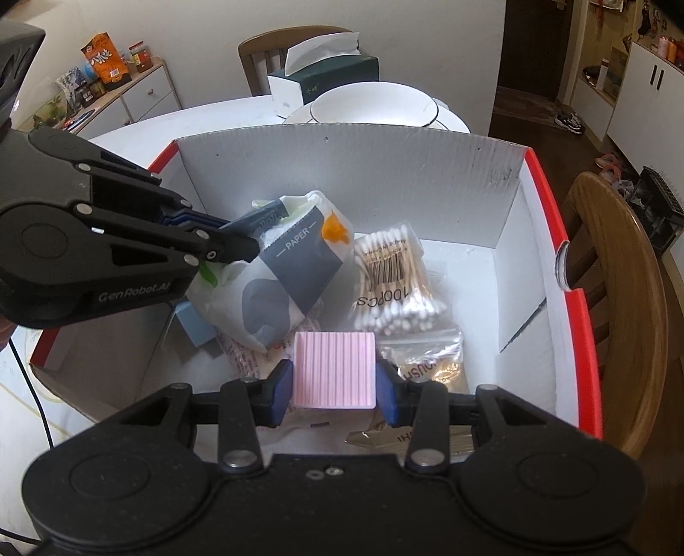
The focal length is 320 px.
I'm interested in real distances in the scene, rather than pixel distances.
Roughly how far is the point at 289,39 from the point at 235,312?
1.110m

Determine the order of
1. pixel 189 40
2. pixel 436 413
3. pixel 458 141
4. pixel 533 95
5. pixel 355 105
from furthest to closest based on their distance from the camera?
pixel 533 95 → pixel 189 40 → pixel 355 105 → pixel 458 141 → pixel 436 413

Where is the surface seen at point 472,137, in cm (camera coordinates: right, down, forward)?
(9.0, -10.2, 18.0)

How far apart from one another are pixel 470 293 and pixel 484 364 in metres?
0.060

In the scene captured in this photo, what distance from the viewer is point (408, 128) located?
0.187m

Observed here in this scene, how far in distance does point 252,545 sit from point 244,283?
0.439 feet

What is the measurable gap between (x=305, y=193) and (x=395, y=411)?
0.201m

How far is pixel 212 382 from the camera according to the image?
21.7 cm

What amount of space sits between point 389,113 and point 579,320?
0.849 feet

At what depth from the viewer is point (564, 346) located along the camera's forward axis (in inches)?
4.45

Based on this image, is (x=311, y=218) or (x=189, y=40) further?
(x=189, y=40)

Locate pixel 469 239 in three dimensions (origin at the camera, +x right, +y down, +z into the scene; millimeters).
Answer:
(114, -46, 254)

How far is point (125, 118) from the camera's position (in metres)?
0.812

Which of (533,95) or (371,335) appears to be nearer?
(371,335)

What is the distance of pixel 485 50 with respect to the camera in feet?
2.543

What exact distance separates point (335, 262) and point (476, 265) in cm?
13.6

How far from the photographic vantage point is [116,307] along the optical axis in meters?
0.094

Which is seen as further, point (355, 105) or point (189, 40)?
point (189, 40)

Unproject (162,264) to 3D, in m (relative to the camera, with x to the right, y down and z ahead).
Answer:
(-0.065, -0.011, 0.107)

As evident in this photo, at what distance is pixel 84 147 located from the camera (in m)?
0.116

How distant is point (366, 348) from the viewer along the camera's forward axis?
0.154 meters

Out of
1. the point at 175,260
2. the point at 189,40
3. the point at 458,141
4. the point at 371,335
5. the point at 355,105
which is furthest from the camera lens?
the point at 189,40

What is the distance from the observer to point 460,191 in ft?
0.714
